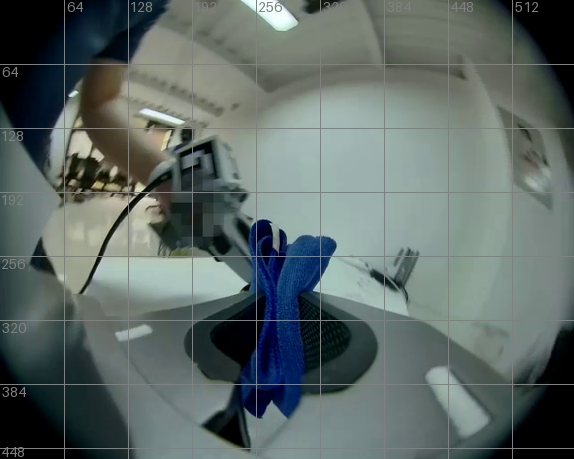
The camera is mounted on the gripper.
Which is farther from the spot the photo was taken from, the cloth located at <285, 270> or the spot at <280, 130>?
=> spot at <280, 130>
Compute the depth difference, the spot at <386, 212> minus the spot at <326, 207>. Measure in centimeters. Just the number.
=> -27.0
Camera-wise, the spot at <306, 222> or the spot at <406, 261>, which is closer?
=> spot at <406, 261>
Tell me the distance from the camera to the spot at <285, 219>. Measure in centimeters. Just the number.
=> 130.3
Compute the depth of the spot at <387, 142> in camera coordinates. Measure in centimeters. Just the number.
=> 77.5
